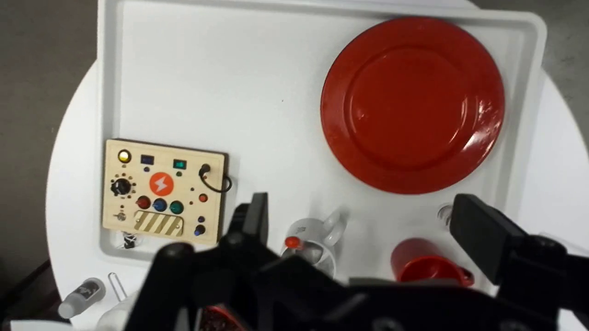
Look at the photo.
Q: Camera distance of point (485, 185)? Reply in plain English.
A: Close to 518 millimeters.
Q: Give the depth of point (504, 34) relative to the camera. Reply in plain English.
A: Its depth is about 487 millimeters.
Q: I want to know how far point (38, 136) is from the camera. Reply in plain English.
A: Looks like 1421 millimeters.
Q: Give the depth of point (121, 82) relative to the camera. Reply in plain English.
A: Roughly 549 millimeters.
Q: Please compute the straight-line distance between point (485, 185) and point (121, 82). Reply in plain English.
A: Looks like 598 millimeters.
